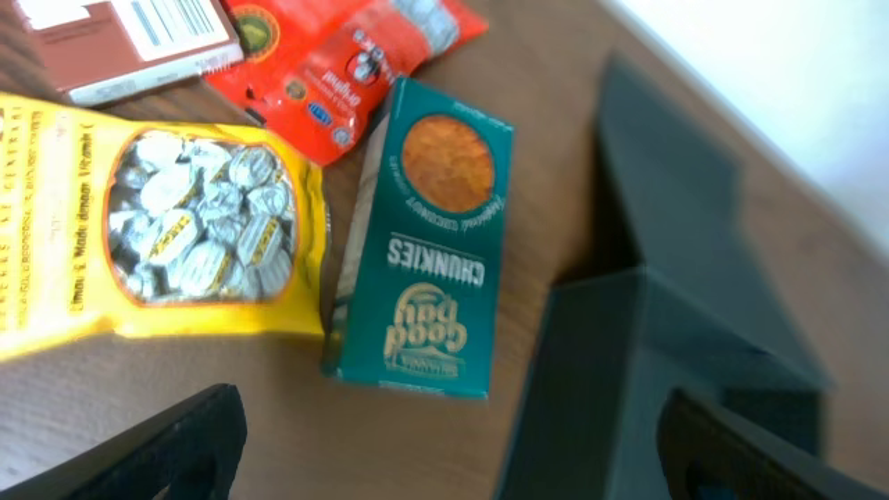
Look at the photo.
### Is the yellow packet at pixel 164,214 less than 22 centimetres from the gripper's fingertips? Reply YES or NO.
YES

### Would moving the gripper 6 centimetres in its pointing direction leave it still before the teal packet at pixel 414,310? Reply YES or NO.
YES

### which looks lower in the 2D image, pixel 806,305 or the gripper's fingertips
the gripper's fingertips

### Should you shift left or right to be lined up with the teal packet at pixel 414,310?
left

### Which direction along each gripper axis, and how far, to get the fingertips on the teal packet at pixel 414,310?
left 1.6 centimetres, down 5.2 centimetres, forward 11.5 centimetres

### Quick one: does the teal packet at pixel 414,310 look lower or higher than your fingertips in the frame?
higher

